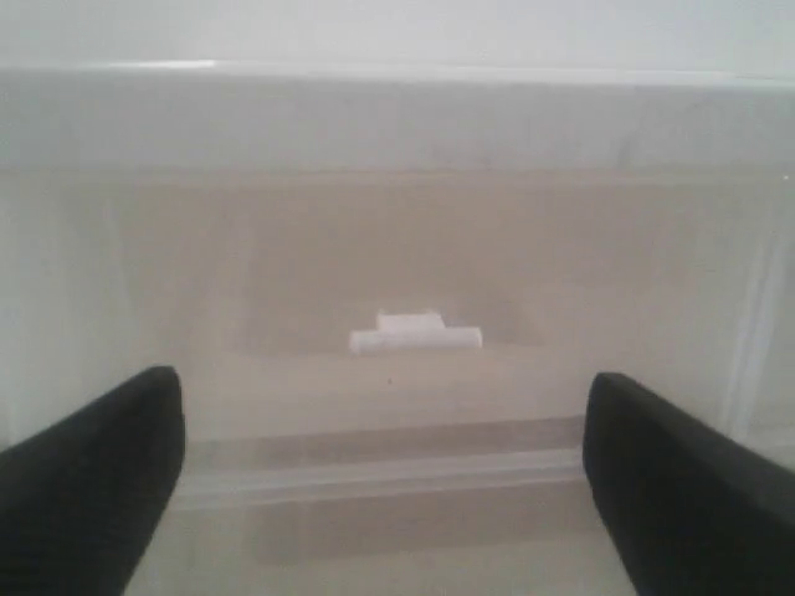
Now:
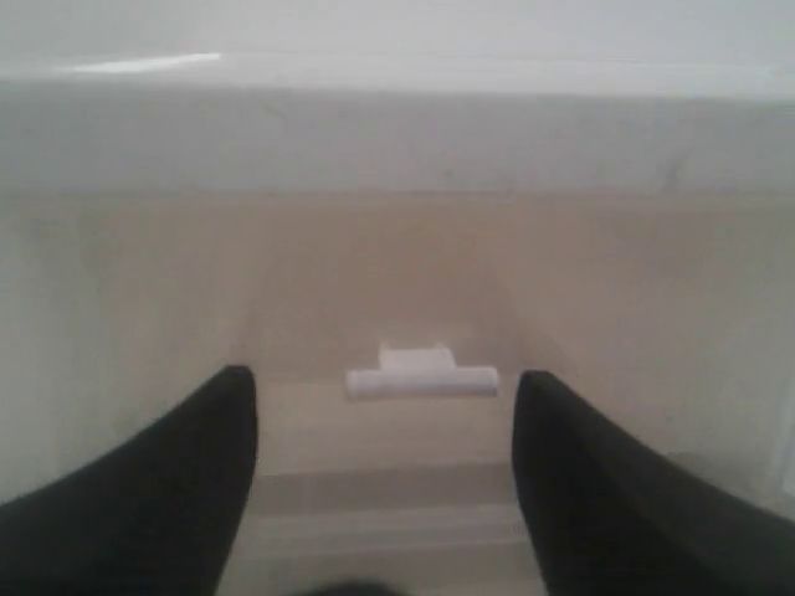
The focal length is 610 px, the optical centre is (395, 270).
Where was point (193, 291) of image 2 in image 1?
[209, 263]
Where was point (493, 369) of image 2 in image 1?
[478, 329]
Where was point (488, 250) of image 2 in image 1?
[472, 221]
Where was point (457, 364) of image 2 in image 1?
[447, 325]
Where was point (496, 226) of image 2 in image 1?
[478, 199]
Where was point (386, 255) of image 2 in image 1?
[382, 227]
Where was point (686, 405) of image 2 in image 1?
[649, 360]
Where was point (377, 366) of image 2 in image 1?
[375, 327]
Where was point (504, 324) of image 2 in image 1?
[487, 289]
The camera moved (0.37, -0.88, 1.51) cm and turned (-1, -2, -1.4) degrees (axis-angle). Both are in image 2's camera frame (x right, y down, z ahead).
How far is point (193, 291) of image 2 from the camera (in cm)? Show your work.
In image 1: (209, 263)
Lens distortion: small
Without the rotation = (209, 263) rotated by (1, 2, 1.4) degrees = (232, 248)
Shift in y = 248 - 291 = -43 px
Pixels from centre = 248 - 270 = -22 px
Depth = (focal length * move down - pixels from centre * move ahead) / shift = (610 * (-0.88) - (-22) * 1.51) / (-43) = (-536.8 - (-33.22)) / (-43) = -503.58 / (-43) = 11.7 cm
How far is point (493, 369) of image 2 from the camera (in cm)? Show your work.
In image 1: (478, 329)
Lens distortion: small
Without the rotation = (478, 329) rotated by (1, 2, 1.4) degrees = (498, 321)
Shift in y = 321 - 369 = -48 px
Pixels from centre = 321 - 270 = 51 px
Depth = (focal length * move down - pixels from centre * move ahead) / shift = (610 * (-0.88) - 51 * 1.51) / (-48) = (-536.8 - 77.01) / (-48) = -613.81 / (-48) = 12.8 cm
